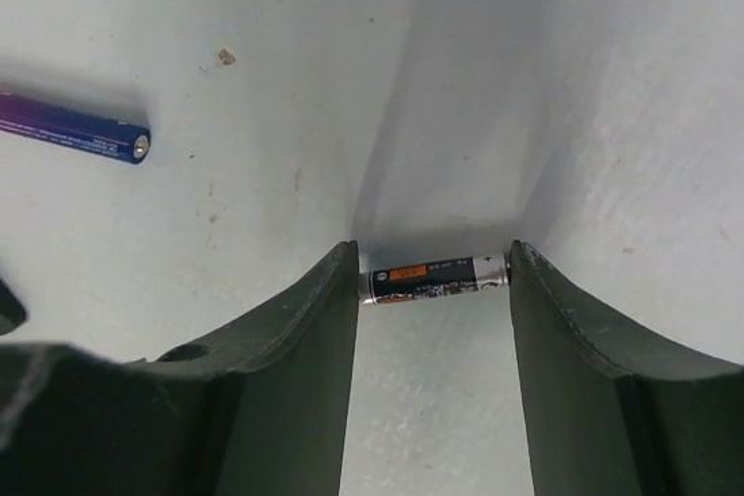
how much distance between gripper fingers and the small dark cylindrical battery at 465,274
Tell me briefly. Measured from the fingertips, the small dark cylindrical battery at 465,274 is 0.011 m away.
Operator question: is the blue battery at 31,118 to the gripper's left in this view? Yes
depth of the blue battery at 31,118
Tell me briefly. The depth of the blue battery at 31,118 is 0.135 m.
